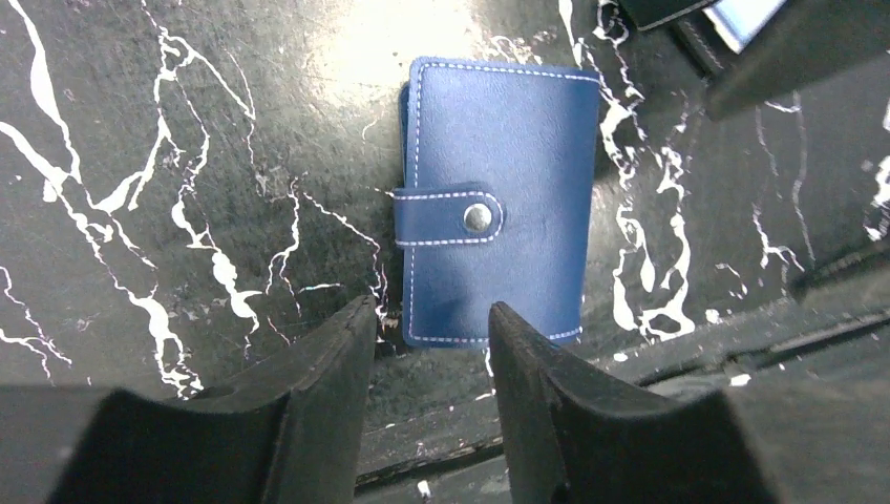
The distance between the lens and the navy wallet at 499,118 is 0.16m.
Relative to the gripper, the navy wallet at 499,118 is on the right.
